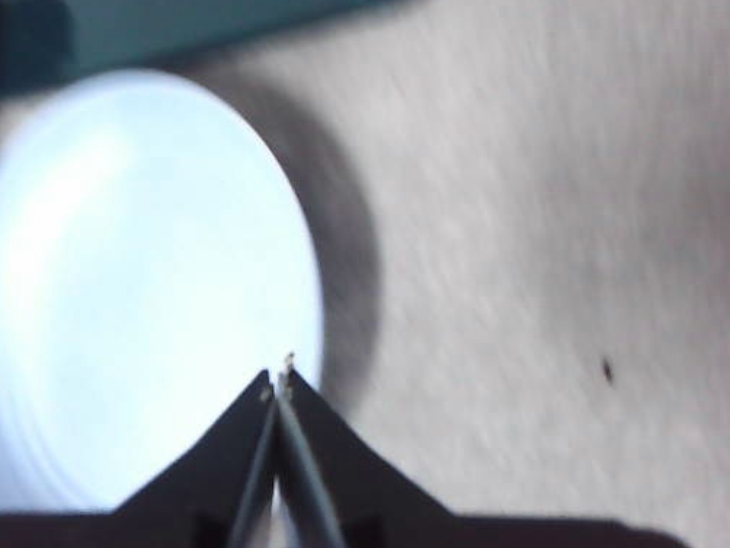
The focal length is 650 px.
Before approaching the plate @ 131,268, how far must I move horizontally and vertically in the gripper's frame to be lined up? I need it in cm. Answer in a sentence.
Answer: It's 6.4 cm left and 3.4 cm down in the gripper's frame.
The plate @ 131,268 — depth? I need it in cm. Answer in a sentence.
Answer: The z-distance from the camera to the plate @ 131,268 is 28.4 cm.
